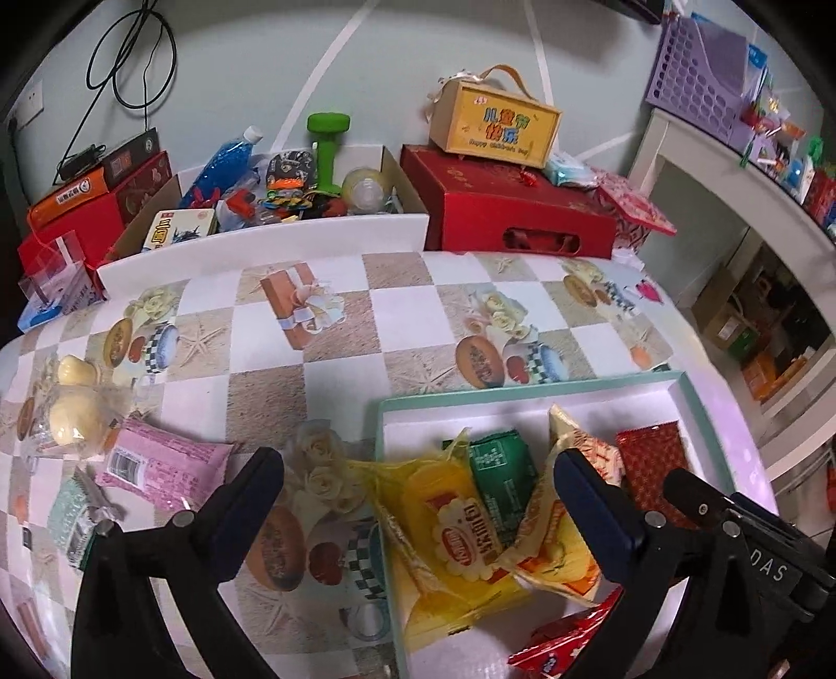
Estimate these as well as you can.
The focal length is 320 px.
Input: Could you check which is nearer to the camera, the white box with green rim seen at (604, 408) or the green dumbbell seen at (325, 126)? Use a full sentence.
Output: When the white box with green rim seen at (604, 408) and the green dumbbell seen at (325, 126) are compared by distance to the camera, the closer is the white box with green rim.
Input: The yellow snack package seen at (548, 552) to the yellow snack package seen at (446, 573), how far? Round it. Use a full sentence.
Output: The Euclidean distance from the yellow snack package seen at (548, 552) to the yellow snack package seen at (446, 573) measures 0.05 m.
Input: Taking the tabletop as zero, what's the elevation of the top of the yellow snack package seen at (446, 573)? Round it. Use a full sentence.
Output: The top of the yellow snack package seen at (446, 573) is 0.05 m above the tabletop.
